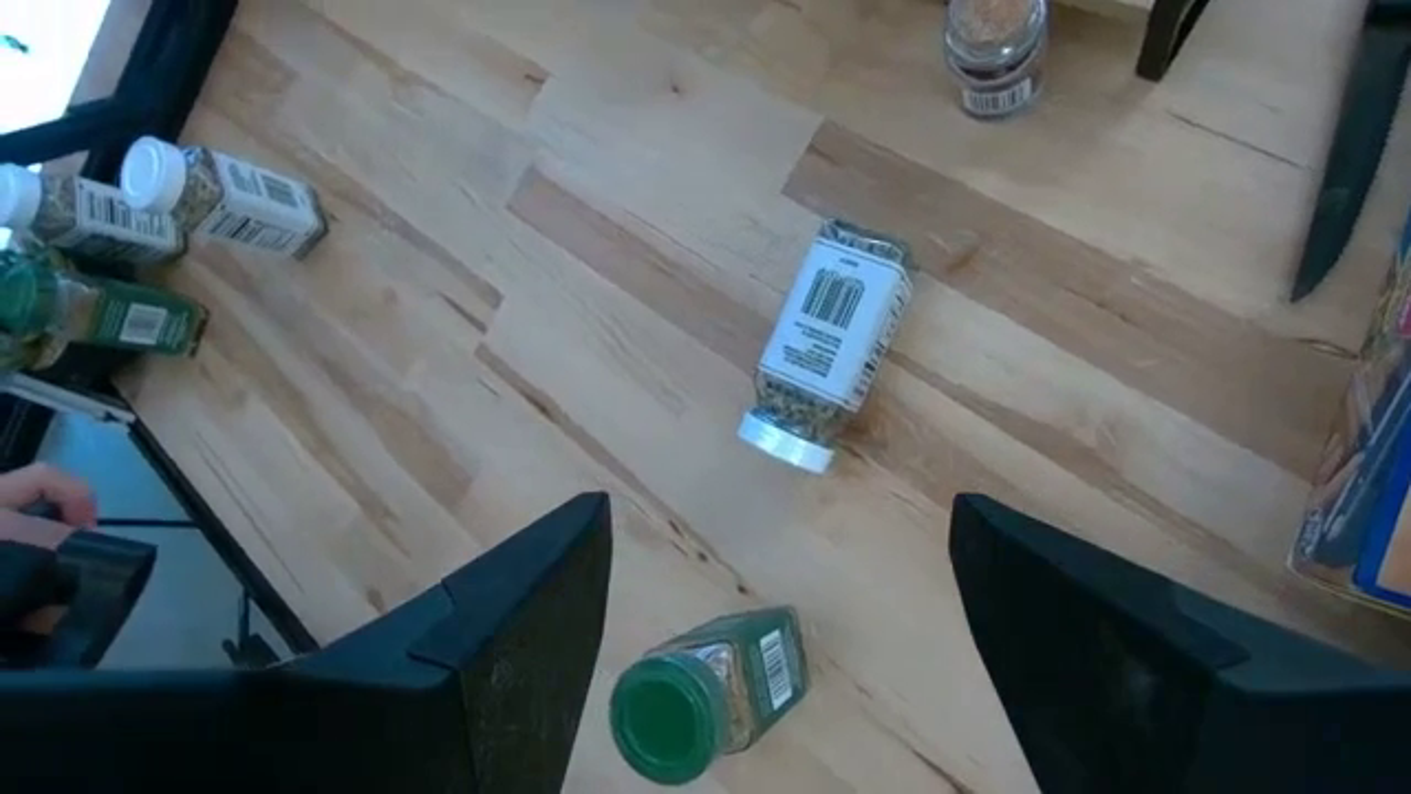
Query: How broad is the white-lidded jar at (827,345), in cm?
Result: About 4.9 cm
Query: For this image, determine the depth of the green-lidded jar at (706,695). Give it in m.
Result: About 0.252 m
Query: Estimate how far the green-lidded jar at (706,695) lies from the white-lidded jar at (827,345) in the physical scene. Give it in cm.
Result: About 14.9 cm
